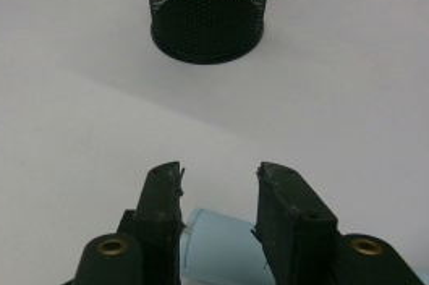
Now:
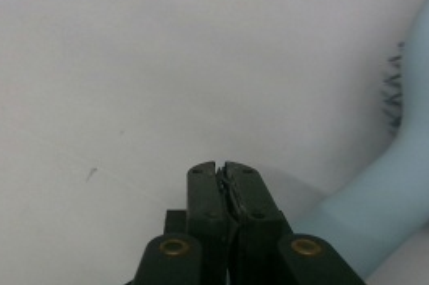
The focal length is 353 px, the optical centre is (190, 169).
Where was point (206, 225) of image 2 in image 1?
on the gripper
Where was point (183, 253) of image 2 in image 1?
on the gripper
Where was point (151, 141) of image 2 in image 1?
out of view
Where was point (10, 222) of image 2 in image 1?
out of view
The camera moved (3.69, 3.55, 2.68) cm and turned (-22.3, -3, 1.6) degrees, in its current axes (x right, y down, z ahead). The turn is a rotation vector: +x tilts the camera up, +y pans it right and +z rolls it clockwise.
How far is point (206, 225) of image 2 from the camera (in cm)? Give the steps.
In image 1: it moves with the camera, so can't triangulate
Estimated depth: about 7.4 cm
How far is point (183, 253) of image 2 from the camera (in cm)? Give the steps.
In image 1: it moves with the camera, so can't triangulate
Estimated depth: about 6.7 cm
